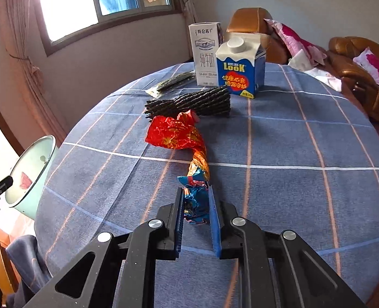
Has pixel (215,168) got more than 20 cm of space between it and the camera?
no

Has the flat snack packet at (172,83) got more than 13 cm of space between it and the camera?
yes

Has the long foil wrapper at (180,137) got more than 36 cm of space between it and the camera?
no

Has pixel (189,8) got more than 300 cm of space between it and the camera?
no

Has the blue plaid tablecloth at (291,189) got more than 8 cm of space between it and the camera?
yes

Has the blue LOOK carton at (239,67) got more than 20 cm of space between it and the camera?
yes

